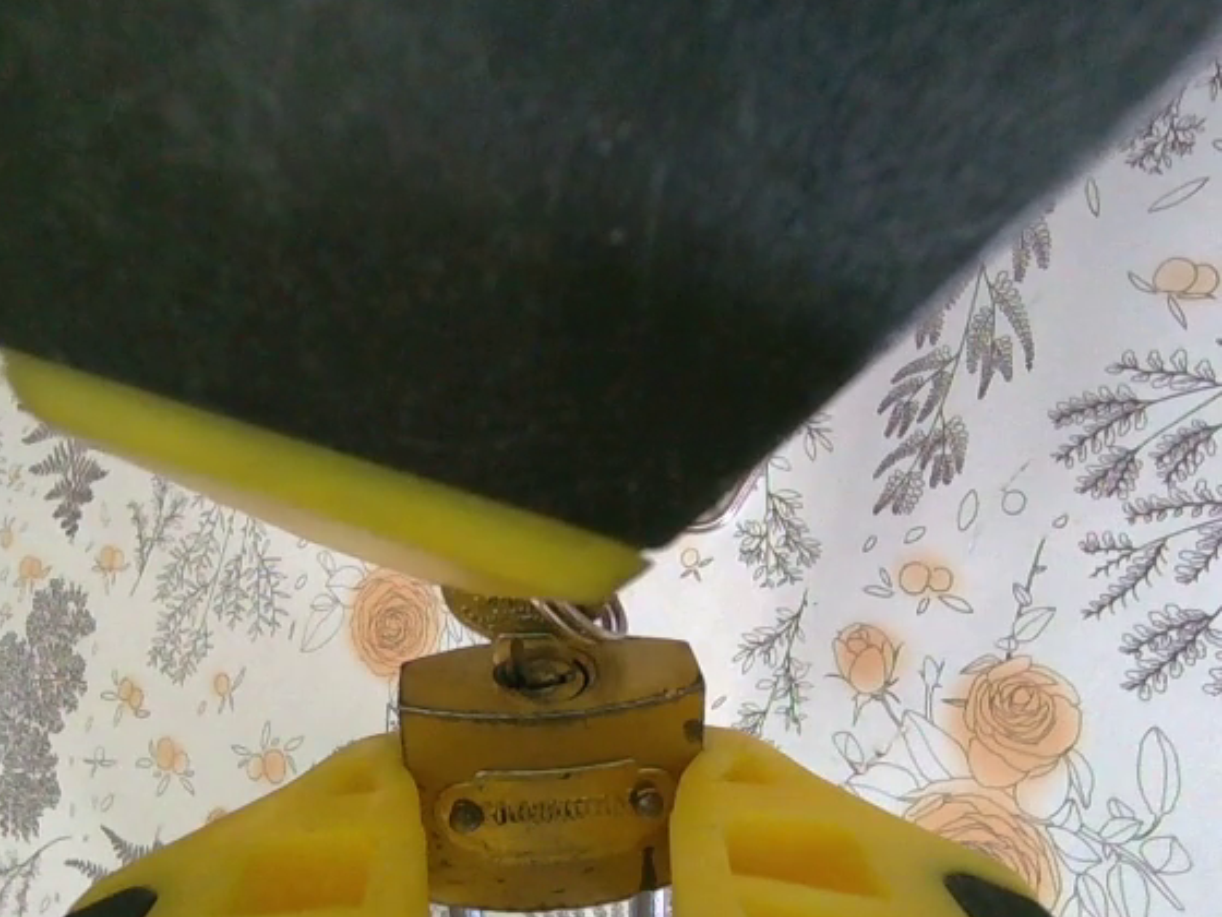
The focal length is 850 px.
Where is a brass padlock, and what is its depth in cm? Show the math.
Pixel: (550, 747)
Edge pixels: (552, 636), (552, 909)
Apparent span = 909 - 636 = 273 px
True span ≈ 2.7 cm
Distance from the camera = focal length * true span / apparent span = 850 * 2.7 / 273 = 8.4 cm
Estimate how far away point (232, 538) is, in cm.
35.5
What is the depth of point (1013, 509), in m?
0.226
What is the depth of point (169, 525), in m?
0.374
